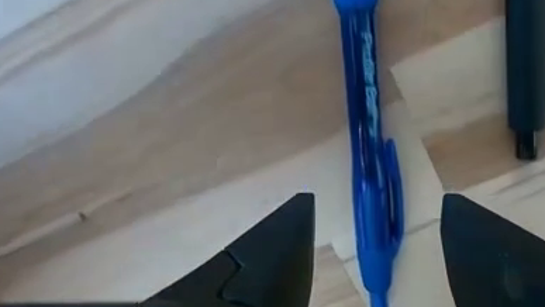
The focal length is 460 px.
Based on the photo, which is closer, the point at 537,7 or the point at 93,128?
the point at 537,7

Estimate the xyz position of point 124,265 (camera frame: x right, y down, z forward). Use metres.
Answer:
(-0.048, 0.037, 0.161)

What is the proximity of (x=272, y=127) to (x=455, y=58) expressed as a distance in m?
0.055

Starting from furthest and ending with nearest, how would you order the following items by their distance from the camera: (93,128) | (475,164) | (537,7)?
1. (93,128)
2. (475,164)
3. (537,7)

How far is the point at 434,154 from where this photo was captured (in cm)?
12.6

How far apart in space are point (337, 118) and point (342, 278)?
0.175 feet

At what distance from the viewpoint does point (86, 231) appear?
0.522 ft

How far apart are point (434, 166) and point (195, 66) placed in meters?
0.074

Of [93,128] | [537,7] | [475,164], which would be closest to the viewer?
[537,7]

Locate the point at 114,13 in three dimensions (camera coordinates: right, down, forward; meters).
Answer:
(-0.042, -0.038, 0.131)

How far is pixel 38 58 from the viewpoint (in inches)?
5.52

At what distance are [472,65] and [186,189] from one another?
0.301 ft

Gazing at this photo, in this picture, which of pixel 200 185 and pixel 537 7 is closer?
pixel 537 7

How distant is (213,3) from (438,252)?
0.324ft

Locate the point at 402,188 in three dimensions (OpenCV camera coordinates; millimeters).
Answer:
(38, 10, 132)

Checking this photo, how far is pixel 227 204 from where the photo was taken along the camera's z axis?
145mm

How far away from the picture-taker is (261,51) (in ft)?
0.414

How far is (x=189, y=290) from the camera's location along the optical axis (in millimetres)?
66

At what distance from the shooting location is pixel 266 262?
7.2 centimetres

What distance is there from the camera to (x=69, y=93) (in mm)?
142

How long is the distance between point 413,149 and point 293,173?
0.118ft

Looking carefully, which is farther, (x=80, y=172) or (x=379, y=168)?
(x=80, y=172)

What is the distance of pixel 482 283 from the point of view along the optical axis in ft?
0.257
